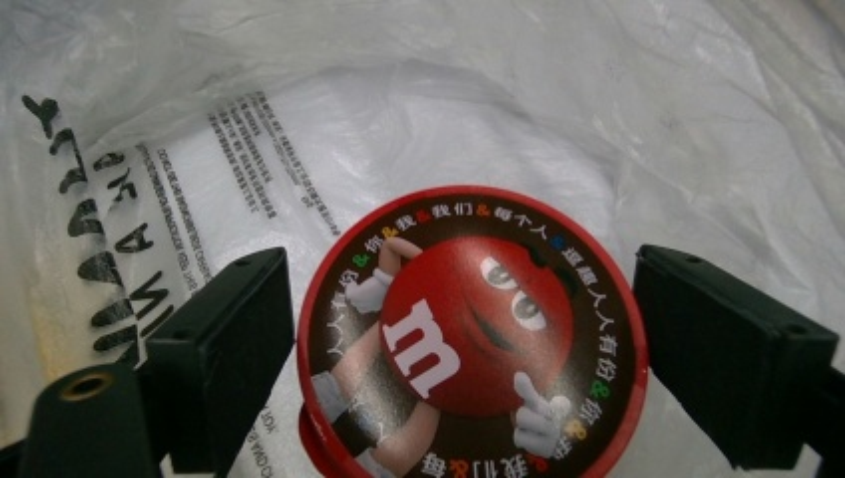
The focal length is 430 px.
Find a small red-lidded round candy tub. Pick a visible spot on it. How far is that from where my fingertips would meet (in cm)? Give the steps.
Where the fingertips would meet: at (455, 264), depth ~ 11.2 cm
Small red-lidded round candy tub: at (469, 337), depth ~ 7.5 cm
Forward = object depth - fingertip depth = 7.5 - 11.2 = -3.7 cm
Right of the fingertips ~ -0.1 cm
Down from the fingertips ~ 1.1 cm
Distance = sqrt(forward**2 + right**2 + down**2) = sqrt((-3.7)**2 + (-0.1)**2 + 1.1**2) = 3.9 cm
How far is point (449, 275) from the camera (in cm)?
8.1
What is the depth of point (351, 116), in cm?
20.3
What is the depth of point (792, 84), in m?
0.214
